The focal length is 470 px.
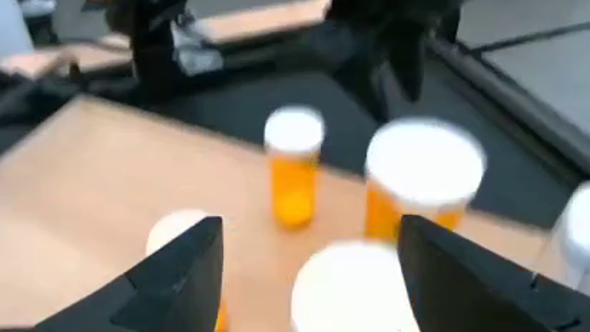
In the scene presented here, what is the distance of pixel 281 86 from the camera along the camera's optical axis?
1.966 feet

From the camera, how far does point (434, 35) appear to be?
66.6cm

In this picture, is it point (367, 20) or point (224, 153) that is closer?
point (224, 153)

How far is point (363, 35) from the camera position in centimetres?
34.1

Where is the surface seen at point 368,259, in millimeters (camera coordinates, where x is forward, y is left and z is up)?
(155, -24, -31)

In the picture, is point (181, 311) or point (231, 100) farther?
point (231, 100)

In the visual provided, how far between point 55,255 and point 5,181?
0.074m

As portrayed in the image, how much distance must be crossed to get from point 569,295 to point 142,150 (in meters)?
0.263

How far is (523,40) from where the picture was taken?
2371 mm

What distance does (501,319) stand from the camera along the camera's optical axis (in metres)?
0.070

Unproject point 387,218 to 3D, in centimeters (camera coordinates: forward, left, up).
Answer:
(19.4, -3.7, -2.1)

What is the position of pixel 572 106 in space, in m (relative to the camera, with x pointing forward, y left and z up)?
(1.970, -1.136, 0.246)

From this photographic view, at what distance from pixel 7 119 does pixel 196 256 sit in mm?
562

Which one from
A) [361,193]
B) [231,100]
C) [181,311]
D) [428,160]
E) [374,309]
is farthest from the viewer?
[231,100]

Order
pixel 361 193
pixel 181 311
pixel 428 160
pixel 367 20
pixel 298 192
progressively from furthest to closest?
pixel 367 20
pixel 361 193
pixel 298 192
pixel 428 160
pixel 181 311

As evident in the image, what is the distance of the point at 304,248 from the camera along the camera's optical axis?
23.9 cm

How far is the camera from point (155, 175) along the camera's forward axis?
10.86 inches

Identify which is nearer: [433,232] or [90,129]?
[433,232]

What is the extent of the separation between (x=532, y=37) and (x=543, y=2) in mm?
445

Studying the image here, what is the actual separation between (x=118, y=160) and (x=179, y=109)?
0.290m

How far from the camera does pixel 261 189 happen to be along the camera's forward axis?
26.8cm

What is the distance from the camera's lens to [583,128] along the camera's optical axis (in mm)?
1869

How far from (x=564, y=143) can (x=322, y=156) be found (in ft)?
0.808
